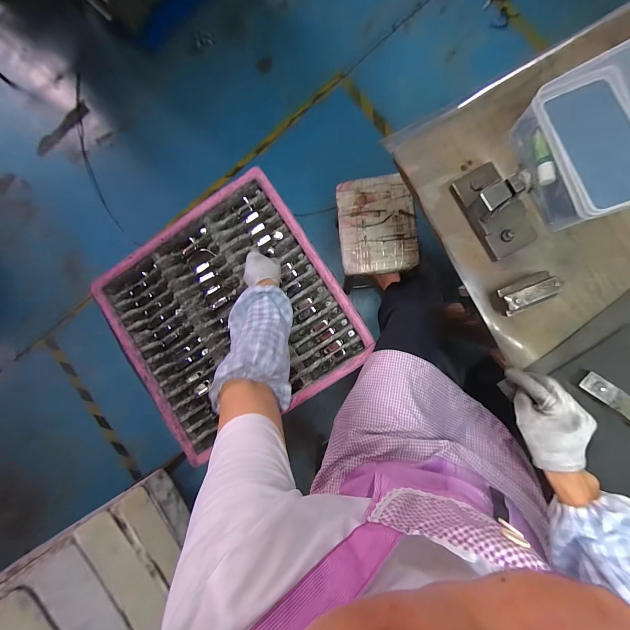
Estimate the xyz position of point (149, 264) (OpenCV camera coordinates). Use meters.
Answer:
(-0.445, -0.136, 0.796)

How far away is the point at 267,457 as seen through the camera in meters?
0.296

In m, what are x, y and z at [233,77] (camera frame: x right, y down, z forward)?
(-0.455, -1.317, 1.639)

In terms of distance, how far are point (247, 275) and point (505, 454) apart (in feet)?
2.102

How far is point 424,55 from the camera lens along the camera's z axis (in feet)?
4.031

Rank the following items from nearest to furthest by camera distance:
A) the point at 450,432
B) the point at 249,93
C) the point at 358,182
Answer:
the point at 450,432
the point at 358,182
the point at 249,93

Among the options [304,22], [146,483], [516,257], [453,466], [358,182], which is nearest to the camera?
[516,257]

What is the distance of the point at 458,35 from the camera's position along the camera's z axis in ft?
4.008

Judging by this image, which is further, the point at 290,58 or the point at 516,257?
the point at 290,58

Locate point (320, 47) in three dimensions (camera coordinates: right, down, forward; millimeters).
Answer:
(25, -1196, 1319)

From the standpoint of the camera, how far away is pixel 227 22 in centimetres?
143.8

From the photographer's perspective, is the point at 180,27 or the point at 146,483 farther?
the point at 180,27

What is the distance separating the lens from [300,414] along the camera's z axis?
1.202m

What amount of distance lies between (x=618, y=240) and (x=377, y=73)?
49.27 inches

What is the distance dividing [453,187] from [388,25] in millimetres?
1388

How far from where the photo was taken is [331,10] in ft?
4.034

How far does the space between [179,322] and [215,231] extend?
26.4cm

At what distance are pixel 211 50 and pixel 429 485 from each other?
197.5cm

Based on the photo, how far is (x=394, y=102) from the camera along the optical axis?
116.7 centimetres

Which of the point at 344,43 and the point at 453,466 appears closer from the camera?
the point at 453,466

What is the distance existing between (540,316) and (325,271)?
16.93 inches

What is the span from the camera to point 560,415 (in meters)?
0.367

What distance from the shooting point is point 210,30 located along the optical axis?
4.592ft
